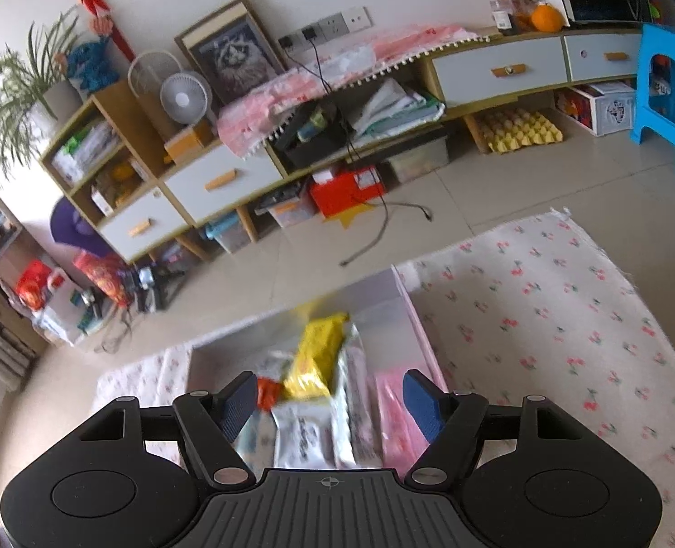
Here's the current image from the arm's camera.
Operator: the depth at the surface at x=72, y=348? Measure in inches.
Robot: That's 57.4 in.
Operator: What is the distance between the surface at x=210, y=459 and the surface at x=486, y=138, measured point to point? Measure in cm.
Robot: My estimate is 120.5 cm.
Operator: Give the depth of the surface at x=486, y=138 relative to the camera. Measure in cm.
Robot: 101.1 cm or so.
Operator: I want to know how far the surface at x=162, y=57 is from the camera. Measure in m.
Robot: The camera is 0.883 m from the surface at x=162, y=57.
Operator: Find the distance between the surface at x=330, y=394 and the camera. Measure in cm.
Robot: It's about 27.9 cm away.
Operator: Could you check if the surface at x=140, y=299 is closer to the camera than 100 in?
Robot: yes
